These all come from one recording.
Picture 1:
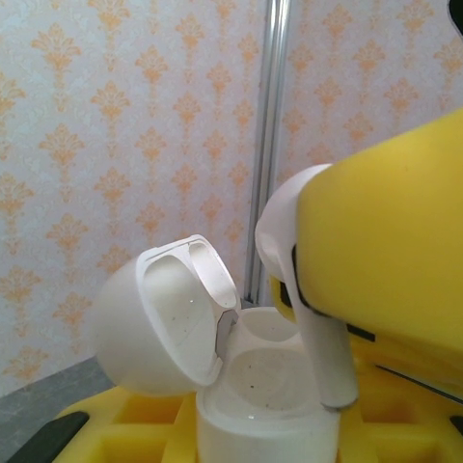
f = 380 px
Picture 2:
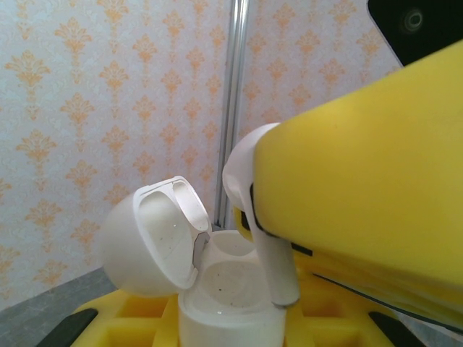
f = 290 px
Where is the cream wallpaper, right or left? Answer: left
